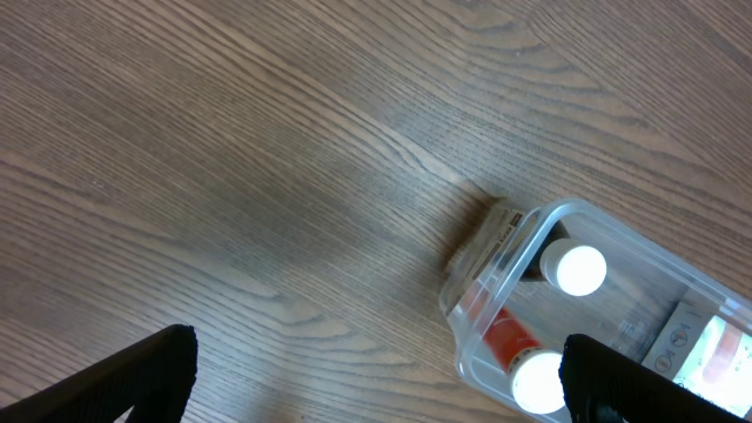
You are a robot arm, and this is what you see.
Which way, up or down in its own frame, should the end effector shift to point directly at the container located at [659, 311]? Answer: down
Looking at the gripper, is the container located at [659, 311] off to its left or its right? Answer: right
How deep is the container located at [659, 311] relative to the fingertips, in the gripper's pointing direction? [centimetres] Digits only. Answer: 20.8
